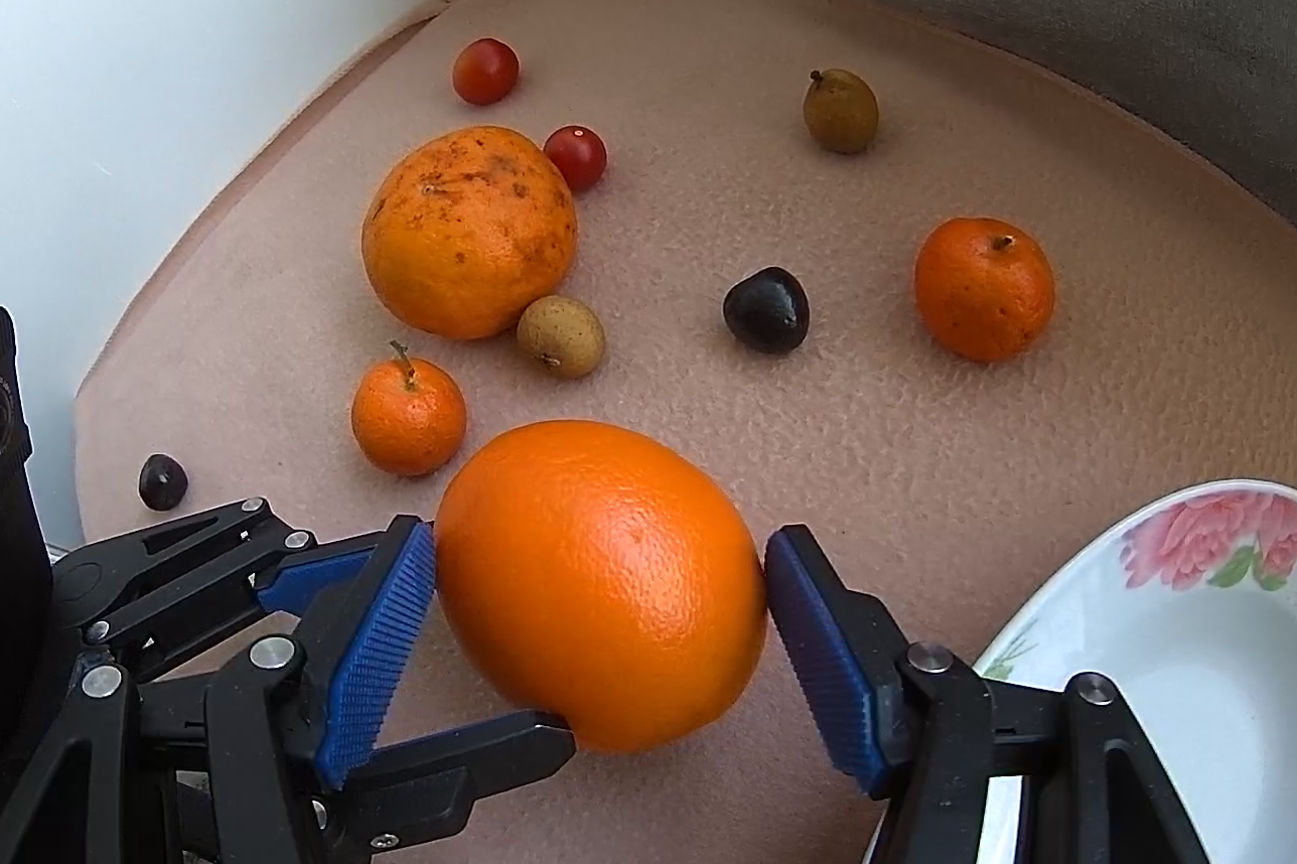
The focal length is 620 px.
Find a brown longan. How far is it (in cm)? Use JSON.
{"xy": [560, 337], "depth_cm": 18.2}
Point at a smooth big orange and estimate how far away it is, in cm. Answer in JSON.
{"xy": [602, 586], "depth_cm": 9.9}
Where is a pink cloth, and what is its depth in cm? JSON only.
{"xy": [943, 504], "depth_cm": 14.0}
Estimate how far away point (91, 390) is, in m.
0.31
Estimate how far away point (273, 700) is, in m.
0.07
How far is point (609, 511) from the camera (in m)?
0.10
